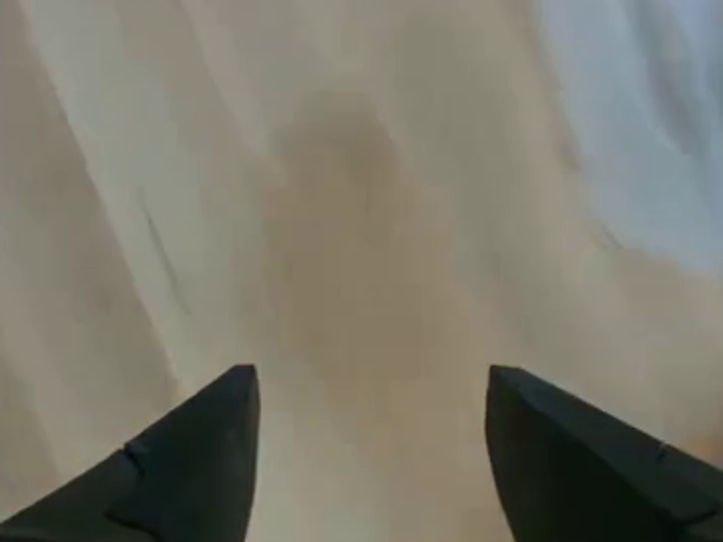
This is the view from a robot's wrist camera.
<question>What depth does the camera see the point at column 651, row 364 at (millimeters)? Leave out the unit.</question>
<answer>225</answer>
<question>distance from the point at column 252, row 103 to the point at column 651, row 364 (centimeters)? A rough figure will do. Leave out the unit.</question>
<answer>16</answer>
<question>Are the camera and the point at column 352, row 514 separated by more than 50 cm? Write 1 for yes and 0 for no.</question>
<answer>0</answer>
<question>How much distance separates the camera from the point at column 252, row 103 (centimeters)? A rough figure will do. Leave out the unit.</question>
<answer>21</answer>
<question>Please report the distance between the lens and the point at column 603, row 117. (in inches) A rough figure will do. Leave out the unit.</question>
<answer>9</answer>
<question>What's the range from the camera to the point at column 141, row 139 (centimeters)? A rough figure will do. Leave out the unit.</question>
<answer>20</answer>
